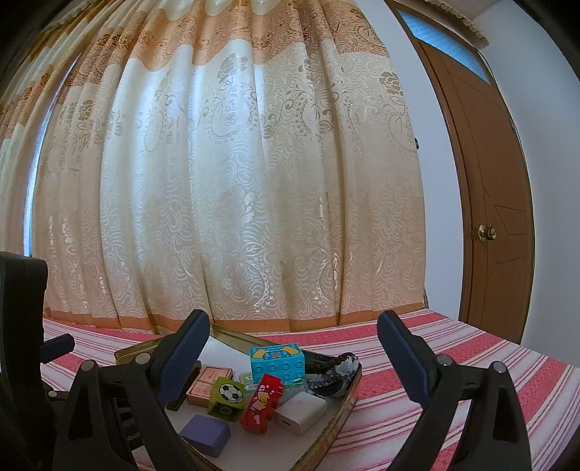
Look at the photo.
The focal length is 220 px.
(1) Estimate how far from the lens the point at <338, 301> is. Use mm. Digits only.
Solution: 471
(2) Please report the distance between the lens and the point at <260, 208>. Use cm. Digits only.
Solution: 41.1
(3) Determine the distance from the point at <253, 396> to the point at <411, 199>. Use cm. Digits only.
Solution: 48.8
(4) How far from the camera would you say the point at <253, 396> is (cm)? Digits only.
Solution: 18.0
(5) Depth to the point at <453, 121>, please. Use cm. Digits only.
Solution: 56.0
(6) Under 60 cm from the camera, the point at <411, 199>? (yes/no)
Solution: Yes.
